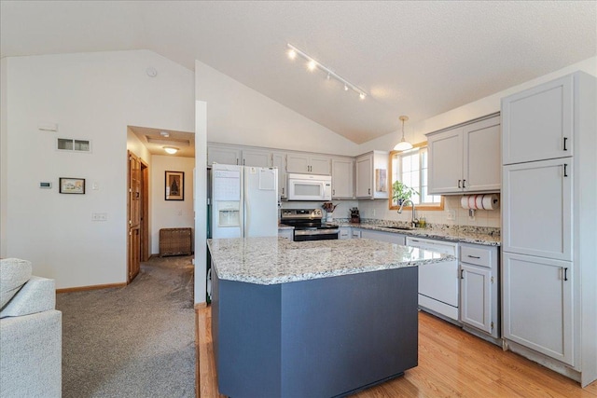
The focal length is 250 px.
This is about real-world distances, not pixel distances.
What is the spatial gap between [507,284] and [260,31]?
3.54 meters

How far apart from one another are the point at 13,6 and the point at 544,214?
5239mm

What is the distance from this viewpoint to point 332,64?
3084mm

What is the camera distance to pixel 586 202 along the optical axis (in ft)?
5.83

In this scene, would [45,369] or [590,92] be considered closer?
[45,369]

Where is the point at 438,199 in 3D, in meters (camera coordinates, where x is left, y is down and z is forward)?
(-1.90, 0.00, 3.44)

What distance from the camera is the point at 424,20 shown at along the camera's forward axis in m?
2.18

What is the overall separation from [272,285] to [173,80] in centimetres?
408

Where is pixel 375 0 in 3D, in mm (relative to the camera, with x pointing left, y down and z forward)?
(-651, -1682, 2148)

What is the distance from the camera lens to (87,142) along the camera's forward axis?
144 inches

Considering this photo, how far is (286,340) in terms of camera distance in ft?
4.46

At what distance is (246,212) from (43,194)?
2.85m

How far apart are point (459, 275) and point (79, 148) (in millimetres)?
5068

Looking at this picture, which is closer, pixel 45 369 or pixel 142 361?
pixel 45 369

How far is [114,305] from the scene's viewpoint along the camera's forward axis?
310cm

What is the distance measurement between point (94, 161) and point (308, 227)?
3278 millimetres

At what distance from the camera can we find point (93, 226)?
12.1 feet

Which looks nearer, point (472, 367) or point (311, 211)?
point (472, 367)

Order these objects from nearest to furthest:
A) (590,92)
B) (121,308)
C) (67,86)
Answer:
(590,92) → (121,308) → (67,86)

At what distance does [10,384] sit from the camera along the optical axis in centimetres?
113

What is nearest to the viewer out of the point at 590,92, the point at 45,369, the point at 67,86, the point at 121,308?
the point at 45,369

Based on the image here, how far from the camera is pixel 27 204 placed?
135 inches

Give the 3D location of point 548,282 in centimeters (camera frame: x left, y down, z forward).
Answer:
(-186, 63, 189)
